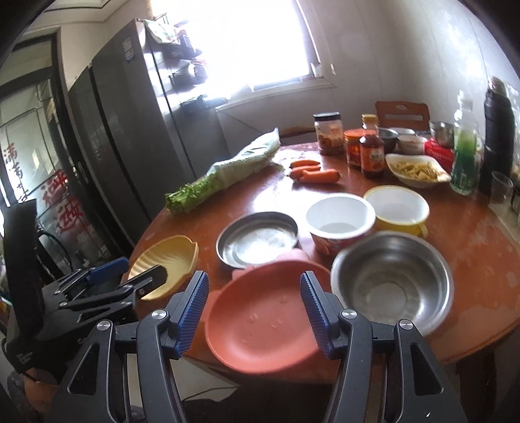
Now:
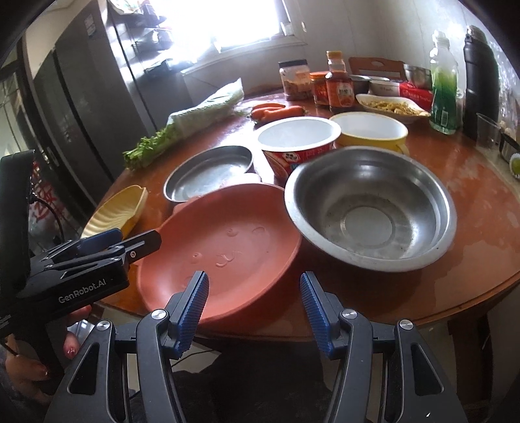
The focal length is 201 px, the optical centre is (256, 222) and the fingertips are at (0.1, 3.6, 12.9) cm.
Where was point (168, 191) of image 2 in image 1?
[219, 250]
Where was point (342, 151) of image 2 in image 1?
[375, 237]
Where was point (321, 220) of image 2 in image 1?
[353, 295]
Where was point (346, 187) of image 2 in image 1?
[374, 266]
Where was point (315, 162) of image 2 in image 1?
[354, 248]
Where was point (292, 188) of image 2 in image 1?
[337, 274]
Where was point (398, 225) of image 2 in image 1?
[410, 298]
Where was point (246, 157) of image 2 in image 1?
[291, 226]
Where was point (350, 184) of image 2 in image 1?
[378, 263]
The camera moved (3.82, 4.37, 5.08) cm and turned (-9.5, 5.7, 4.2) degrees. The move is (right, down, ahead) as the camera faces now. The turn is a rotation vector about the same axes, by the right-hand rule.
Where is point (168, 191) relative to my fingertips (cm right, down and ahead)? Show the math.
Match in image 1: (219, 250)
Lens distortion: too large to triangulate
Depth by eye ≈ 27.0 cm
Right of the camera ≈ -12.9 cm
Down from the camera ≈ -4.6 cm
Offset = (right, down, depth) − fingertips = (-12.9, -4.6, 27.0) − (0.1, 3.6, 12.9) = (-13.0, -8.2, 14.1) cm
Between the fingers? no
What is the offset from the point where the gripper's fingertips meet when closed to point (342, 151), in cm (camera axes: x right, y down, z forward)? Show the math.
Match in image 1: (375, 237)
Lens distortion: too large to triangulate
Depth by eye ≈ 18.2 cm
Right of the camera ≈ 8.7 cm
Down from the camera ≈ -7.2 cm
Offset = (right, down, depth) − fingertips = (8.7, -7.2, 18.2) − (0.1, 3.6, 12.9) = (8.6, -10.8, 5.3) cm
Between the fingers? no
